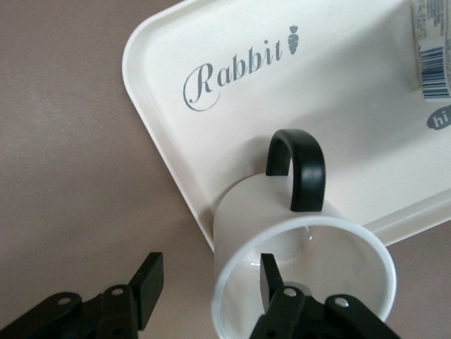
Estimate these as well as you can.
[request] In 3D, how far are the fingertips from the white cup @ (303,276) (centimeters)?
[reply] 8.7
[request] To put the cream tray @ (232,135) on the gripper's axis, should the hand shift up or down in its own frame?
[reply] up
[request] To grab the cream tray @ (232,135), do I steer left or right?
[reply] right
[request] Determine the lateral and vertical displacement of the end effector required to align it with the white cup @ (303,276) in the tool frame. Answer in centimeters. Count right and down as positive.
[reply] 7.0, 2.3
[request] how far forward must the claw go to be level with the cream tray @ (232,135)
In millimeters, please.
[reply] 38
